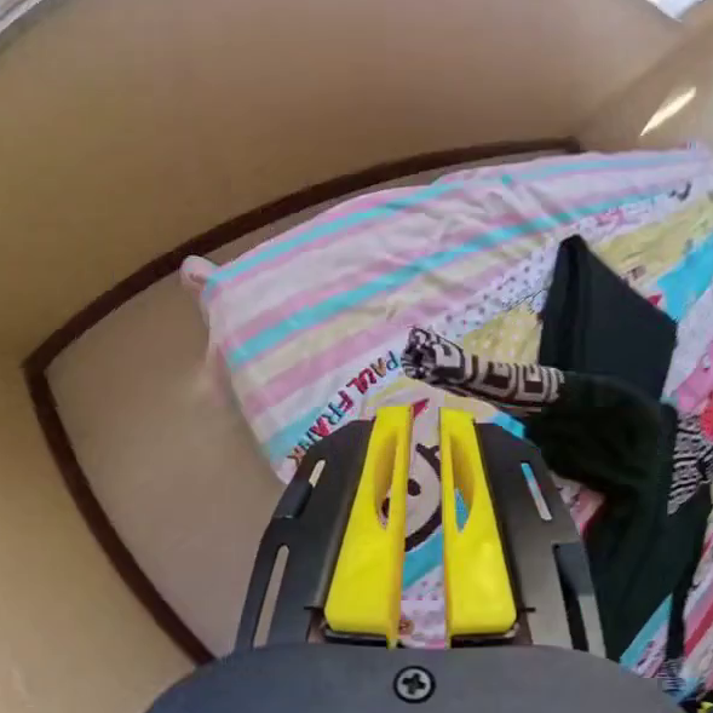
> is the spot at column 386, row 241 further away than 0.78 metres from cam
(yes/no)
No.
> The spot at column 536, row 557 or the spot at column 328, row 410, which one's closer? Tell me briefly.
The spot at column 536, row 557, it seems.
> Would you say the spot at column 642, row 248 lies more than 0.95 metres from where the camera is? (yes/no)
No.
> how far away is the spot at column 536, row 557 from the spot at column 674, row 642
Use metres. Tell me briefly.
Around 0.996 metres.
